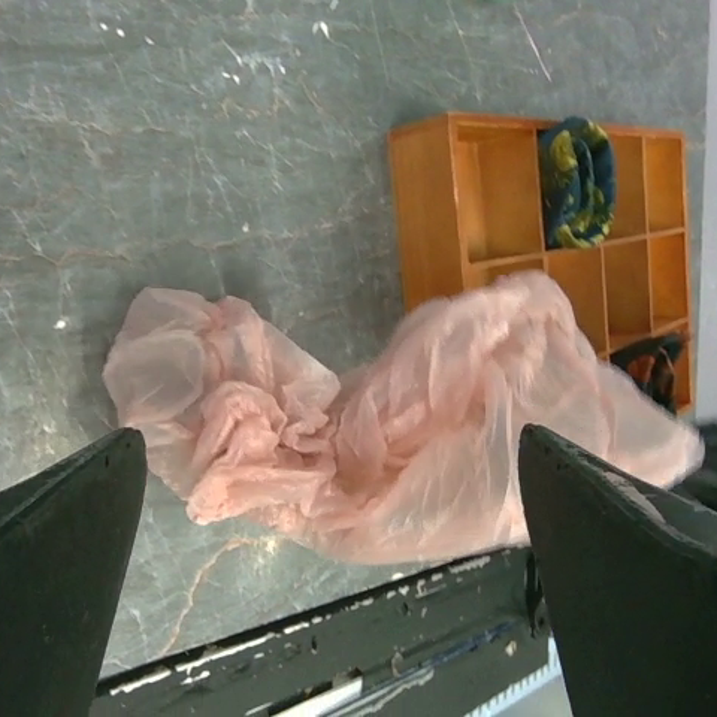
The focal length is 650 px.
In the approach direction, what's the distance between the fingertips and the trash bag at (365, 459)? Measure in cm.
4.7 cm

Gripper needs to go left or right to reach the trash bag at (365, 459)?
right

